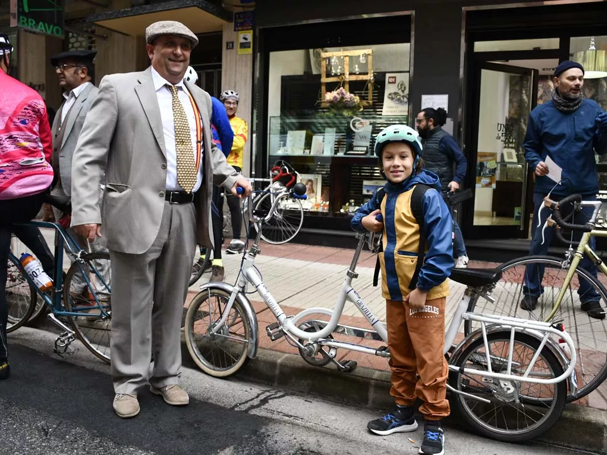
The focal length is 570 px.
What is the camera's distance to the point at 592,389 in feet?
10.3

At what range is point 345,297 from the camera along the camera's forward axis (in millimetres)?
3511

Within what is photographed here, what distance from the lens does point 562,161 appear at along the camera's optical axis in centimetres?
496

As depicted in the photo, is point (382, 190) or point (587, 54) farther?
point (587, 54)

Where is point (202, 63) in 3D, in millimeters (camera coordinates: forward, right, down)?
(11001, -1941, -3136)

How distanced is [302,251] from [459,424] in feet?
17.5

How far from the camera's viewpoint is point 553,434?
126 inches

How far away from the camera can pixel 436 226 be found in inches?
115

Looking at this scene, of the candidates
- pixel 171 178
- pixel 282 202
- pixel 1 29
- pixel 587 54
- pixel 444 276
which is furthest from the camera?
pixel 1 29

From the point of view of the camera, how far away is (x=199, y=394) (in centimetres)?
377

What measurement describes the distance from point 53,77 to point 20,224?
36.2 ft

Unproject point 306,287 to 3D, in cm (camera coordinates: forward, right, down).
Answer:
(610, 3, 64)

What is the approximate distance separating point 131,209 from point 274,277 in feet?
11.5

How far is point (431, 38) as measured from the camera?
803 centimetres

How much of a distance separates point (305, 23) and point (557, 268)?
6721mm

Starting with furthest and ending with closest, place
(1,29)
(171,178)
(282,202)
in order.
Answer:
(1,29)
(282,202)
(171,178)

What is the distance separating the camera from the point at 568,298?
11.4 feet

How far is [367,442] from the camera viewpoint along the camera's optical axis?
315 cm

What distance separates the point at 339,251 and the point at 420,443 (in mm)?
5485

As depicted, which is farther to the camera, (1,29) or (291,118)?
(1,29)

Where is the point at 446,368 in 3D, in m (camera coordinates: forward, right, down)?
(3.07, 0.77, 0.76)

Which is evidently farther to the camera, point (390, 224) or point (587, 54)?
point (587, 54)

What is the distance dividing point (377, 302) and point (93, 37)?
8.84 metres
